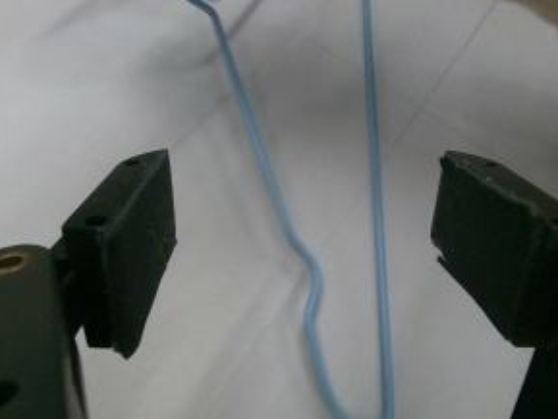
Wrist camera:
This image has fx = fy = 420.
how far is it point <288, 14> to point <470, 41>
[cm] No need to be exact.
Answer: 12 cm.
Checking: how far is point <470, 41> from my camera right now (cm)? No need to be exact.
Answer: 28 cm.
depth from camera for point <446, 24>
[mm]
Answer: 280 mm.
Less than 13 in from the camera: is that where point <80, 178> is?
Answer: Yes.
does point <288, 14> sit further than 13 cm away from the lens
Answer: Yes.
